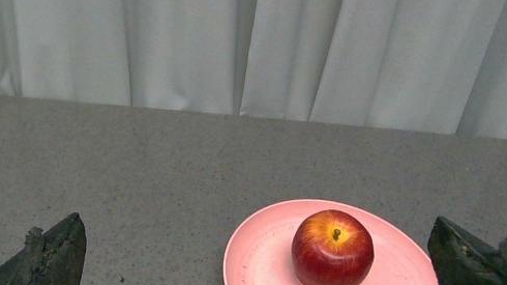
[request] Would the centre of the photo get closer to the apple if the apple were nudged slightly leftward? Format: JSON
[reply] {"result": "yes"}
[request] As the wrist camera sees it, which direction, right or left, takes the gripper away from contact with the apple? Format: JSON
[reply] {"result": "left"}
